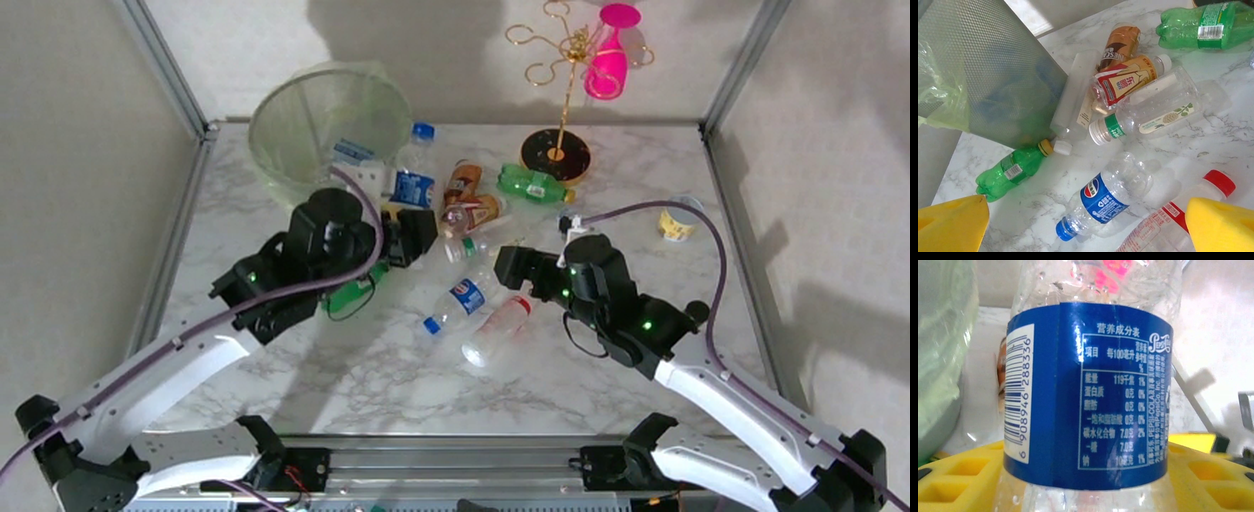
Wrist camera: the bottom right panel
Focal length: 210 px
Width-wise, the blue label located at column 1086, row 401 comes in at 5.3 centimetres.
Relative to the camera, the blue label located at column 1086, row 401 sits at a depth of 5.4 centimetres.
